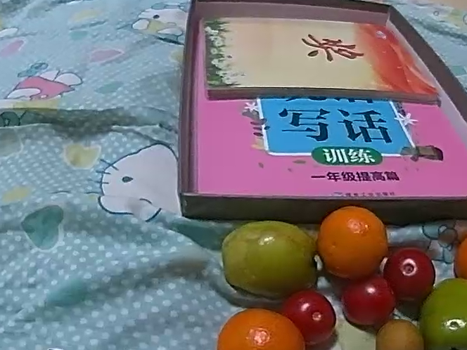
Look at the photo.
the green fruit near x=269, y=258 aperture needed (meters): 0.046
